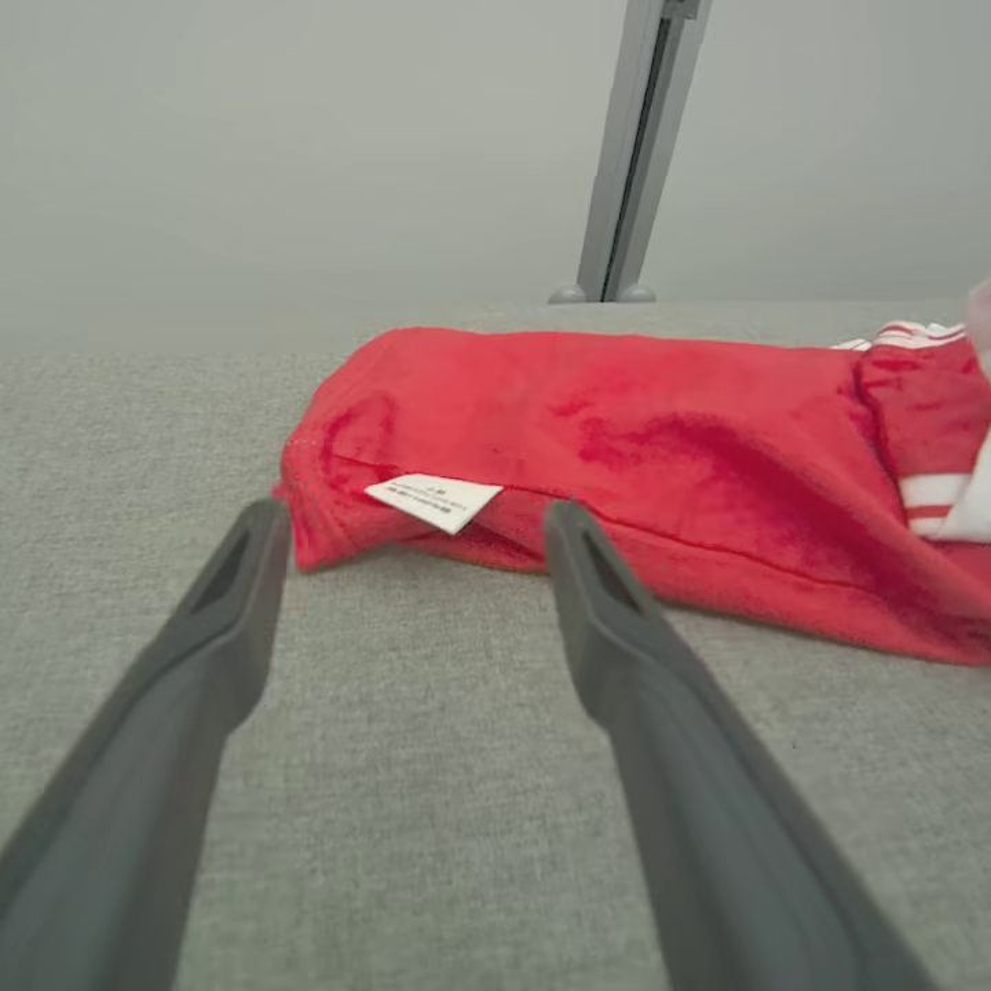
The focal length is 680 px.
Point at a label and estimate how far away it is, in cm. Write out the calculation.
Position in the image: (434, 498)
Edges: (366, 493), (480, 511)
Size in the image = √((480 − 366)² + (511 − 493)²) = 115 px
Actual size ≈ 3.3 cm
Distance from the camera = focal length × actual size ÷ size in the image = 680 × 3.3 ÷ 115 = 19.5 cm
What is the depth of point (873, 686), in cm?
17.0
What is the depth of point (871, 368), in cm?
21.2
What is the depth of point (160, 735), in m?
0.067
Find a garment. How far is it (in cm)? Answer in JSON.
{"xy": [661, 454], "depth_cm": 19.7}
